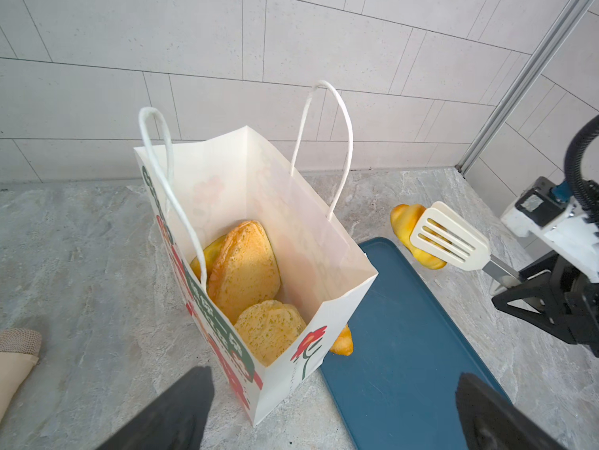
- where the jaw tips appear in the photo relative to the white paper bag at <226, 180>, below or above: below
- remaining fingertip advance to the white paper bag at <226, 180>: 24.1 cm
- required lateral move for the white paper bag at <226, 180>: left
